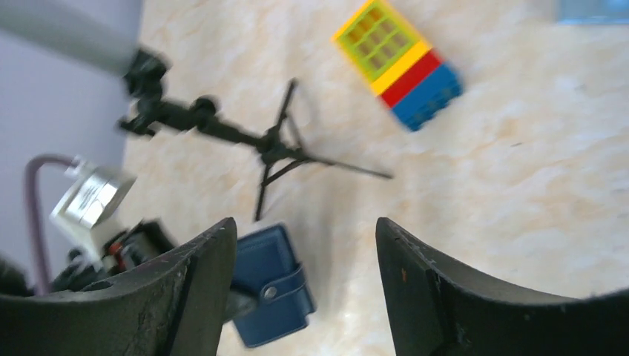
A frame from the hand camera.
Guess how far the point seen at (271, 293) is from the lens.

Roughly 0.30m.

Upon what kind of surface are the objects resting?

They are resting on a light beige surface with a mottled pattern.

which is deeper the point at (39, 174) or the point at (583, 266)

I'd go with the point at (39, 174).

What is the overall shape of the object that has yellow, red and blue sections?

A rectangular block

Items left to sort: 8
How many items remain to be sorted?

8 items

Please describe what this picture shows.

Two dark gripper fingers extend over a pale, mottled surface that holds a black tripod stand, a dark blue case with a flap, a block coloured yellow, red and blue, and some partly visible equipment at the left.

